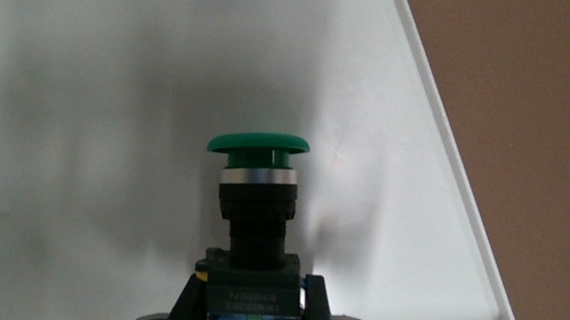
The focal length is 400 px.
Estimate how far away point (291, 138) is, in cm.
14.9
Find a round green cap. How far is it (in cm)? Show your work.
Position in the image: (247, 149)
Opposite edges: (207, 149), (307, 151)
Span in pixels = sqrt((307 - 207)^2 + (151 - 149)^2) = 100 px
True span: about 3.8 cm
Distance = focal length * true span / span in pixels = 400 * 3.8 / 100 = 15.2 cm
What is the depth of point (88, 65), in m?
0.20
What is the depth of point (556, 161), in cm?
23.1
